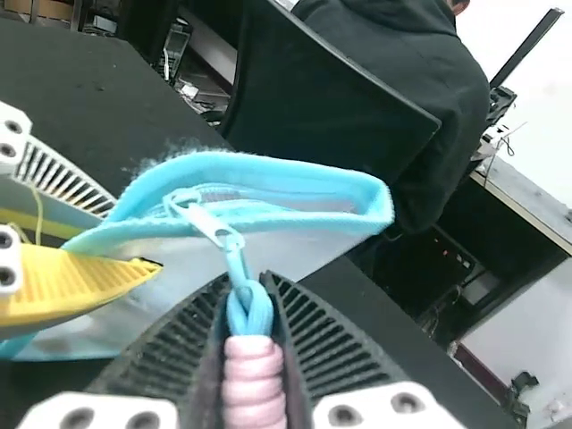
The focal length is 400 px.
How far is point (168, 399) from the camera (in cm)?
7.7
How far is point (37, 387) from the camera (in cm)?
24.1
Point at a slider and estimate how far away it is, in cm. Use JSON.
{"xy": [201, 220], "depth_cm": 14.5}
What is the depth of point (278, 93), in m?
0.751
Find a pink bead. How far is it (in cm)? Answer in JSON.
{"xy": [250, 375], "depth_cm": 10.1}
